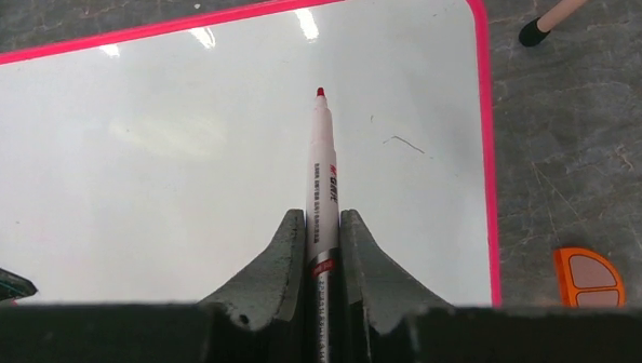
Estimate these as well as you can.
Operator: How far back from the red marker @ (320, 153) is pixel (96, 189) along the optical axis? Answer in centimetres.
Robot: Along the depth axis, pixel (96, 189) lies beyond the red marker @ (320, 153) by 16.8 cm.
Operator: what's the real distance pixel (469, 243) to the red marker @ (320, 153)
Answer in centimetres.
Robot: As the crow flies, pixel (469, 243) to the red marker @ (320, 153) is 18.0 cm.
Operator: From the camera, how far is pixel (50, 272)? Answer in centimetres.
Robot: The scene depth at pixel (50, 272) is 38.2 cm.
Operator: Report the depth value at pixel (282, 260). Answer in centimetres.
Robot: Pixel (282, 260) sits 10.1 cm from the camera.
